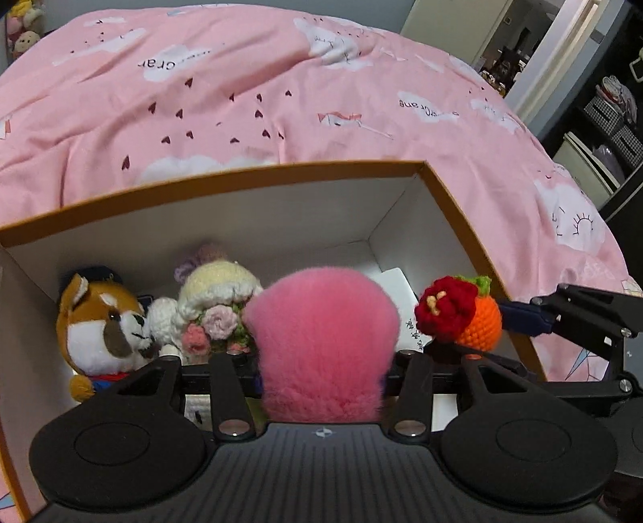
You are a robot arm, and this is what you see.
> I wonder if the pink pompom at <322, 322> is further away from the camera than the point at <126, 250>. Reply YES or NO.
NO.
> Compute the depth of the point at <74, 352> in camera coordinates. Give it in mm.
114 millimeters.
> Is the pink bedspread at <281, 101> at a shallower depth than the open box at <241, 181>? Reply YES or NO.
NO.
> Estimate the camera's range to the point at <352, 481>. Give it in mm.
46 millimeters.
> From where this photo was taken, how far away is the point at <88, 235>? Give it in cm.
12.6 centimeters.
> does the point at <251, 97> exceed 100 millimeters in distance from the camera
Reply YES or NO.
YES.
